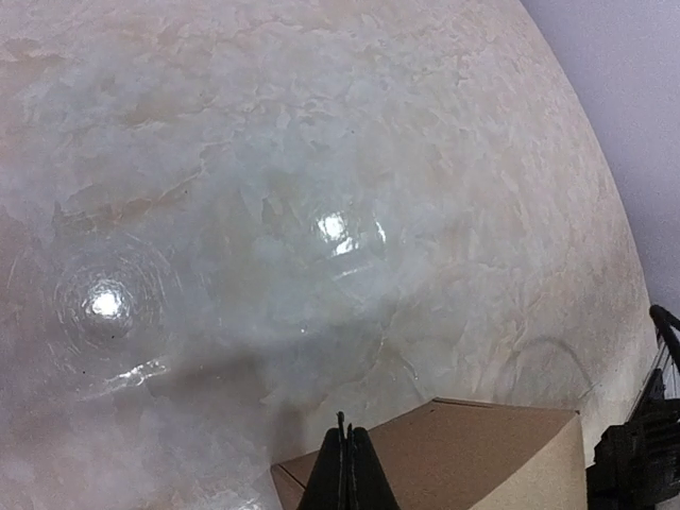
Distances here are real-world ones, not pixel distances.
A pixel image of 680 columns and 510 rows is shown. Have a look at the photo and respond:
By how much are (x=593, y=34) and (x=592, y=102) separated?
123 millimetres

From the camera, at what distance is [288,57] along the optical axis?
0.226 m

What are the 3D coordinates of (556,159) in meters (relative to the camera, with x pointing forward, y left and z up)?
(0.369, -0.244, 0.109)

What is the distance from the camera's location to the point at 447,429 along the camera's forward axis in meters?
0.164

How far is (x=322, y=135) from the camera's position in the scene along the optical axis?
224 millimetres

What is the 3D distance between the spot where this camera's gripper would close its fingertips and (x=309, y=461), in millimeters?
89

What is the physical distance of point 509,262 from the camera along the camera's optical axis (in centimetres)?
28.2

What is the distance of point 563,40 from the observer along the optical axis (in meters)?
0.508

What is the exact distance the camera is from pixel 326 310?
200 mm

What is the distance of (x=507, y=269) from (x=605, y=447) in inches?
6.15

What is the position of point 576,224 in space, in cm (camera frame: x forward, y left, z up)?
(35.9, -26.0, 3.4)

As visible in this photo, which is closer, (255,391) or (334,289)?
(255,391)

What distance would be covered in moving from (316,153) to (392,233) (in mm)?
68

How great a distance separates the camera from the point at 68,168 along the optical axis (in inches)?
5.91

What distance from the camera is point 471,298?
25.3 cm

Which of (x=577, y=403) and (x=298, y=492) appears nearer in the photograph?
(x=298, y=492)

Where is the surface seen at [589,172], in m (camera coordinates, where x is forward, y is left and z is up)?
(0.415, -0.329, 0.110)

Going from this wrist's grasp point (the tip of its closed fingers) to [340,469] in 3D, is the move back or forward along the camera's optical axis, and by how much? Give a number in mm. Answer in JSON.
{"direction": "back", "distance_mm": 22}

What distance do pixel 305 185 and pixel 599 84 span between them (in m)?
0.588

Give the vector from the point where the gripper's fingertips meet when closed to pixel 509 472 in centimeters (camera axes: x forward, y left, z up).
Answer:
(1.3, -5.8, -2.5)

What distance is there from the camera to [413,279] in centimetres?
23.2

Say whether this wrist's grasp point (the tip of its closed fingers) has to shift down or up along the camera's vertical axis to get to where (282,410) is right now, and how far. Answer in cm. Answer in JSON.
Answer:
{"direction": "down", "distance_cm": 2.7}

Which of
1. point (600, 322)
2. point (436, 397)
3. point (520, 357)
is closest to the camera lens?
point (436, 397)

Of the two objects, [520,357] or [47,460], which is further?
[520,357]

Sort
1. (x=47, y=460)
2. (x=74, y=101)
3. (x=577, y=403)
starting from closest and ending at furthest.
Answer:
(x=47, y=460) → (x=74, y=101) → (x=577, y=403)

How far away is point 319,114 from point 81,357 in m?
0.193

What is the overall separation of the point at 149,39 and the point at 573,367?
0.433 m
